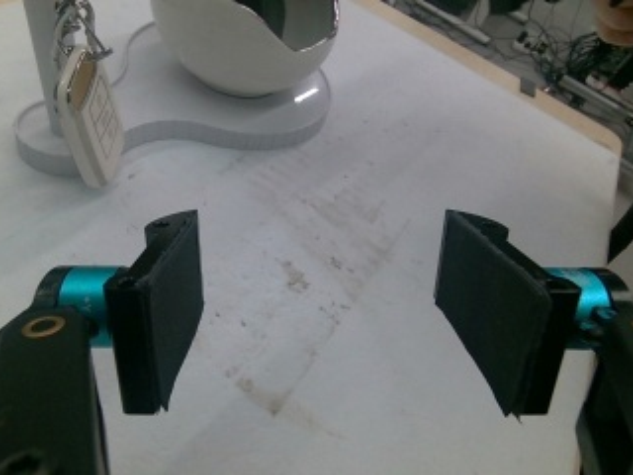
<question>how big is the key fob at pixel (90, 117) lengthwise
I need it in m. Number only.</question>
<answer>0.070</answer>
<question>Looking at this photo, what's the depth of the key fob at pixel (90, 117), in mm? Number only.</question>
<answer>220</answer>
